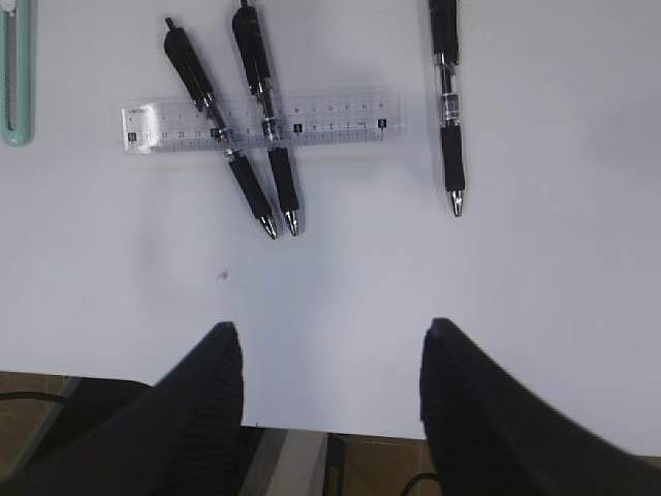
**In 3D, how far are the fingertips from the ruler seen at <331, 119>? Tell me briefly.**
I estimate 8.0 in.

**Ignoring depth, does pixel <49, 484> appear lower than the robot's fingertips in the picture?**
Yes.

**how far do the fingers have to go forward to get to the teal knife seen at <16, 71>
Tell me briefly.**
Looks like 9.1 in.

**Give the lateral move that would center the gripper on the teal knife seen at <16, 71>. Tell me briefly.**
That's 7.4 in to the left.

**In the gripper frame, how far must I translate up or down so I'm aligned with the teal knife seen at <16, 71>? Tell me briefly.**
Approximately 1.2 in up.

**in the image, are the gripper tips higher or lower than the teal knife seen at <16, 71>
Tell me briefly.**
The gripper tips are lower in the image.

